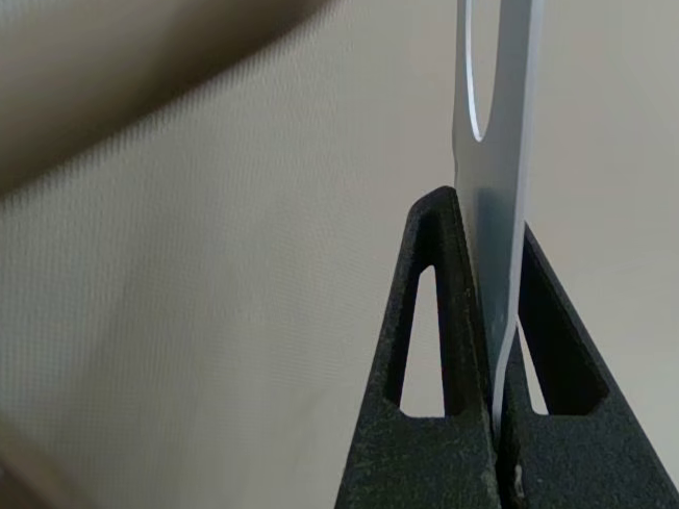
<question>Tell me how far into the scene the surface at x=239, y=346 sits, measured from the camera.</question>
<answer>Close to 302 millimeters.</answer>
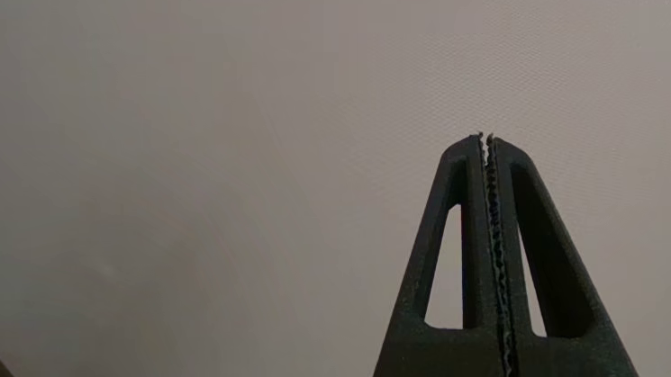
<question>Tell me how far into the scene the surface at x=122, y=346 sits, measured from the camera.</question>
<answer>Close to 747 millimeters.</answer>
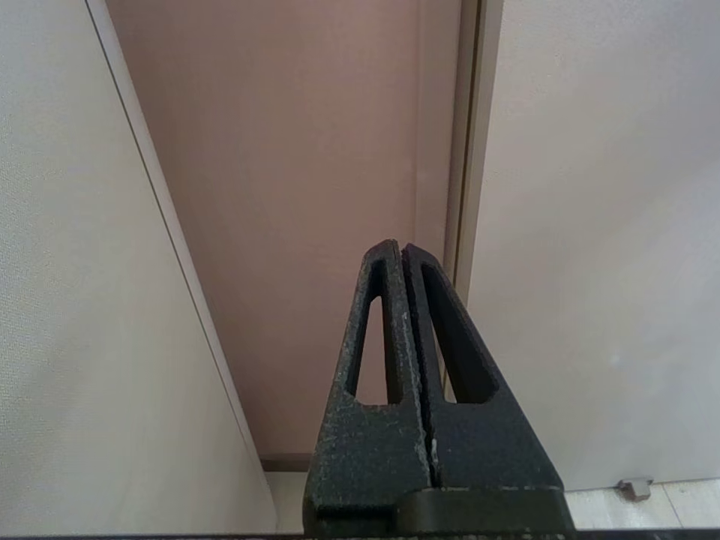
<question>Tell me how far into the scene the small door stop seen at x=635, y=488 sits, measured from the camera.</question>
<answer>Close to 787 millimeters.</answer>
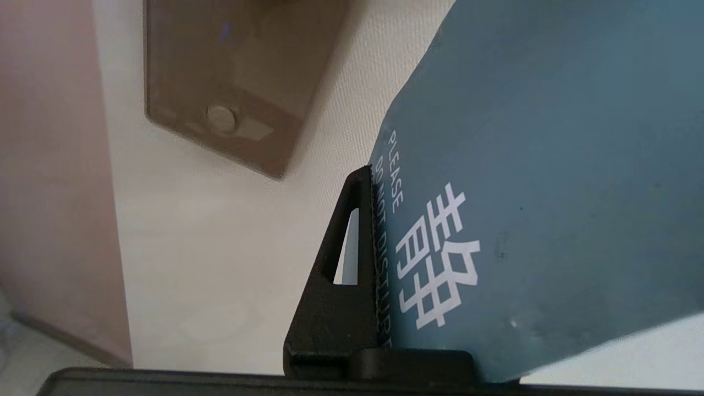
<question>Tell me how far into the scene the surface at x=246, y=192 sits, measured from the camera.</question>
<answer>Close to 231 millimeters.</answer>
